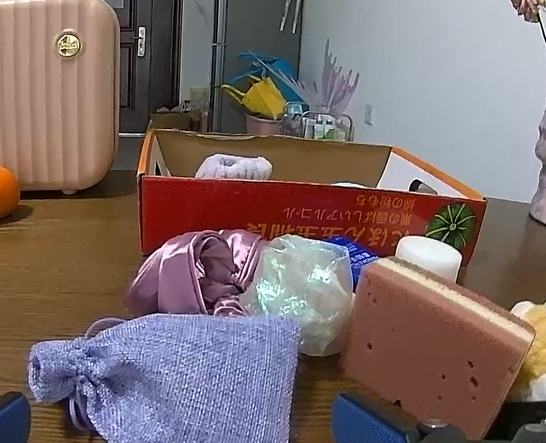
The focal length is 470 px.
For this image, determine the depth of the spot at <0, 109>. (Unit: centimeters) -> 45.2 cm
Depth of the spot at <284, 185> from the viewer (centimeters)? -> 38.8 cm
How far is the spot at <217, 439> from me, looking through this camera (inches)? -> 7.2 in
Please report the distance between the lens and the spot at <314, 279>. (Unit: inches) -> 10.2 in
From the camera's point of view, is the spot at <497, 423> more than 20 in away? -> no
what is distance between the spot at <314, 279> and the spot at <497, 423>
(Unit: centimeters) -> 13.0 cm
